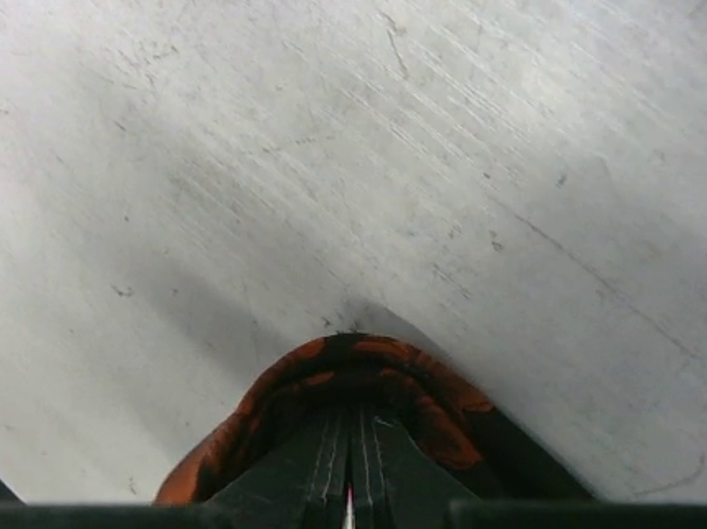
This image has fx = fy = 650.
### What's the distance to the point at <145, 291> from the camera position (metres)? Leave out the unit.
0.185

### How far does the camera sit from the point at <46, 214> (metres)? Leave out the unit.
0.195

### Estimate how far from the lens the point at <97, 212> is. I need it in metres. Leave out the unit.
0.180

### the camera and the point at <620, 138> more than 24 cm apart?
no

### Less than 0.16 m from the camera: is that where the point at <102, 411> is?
no

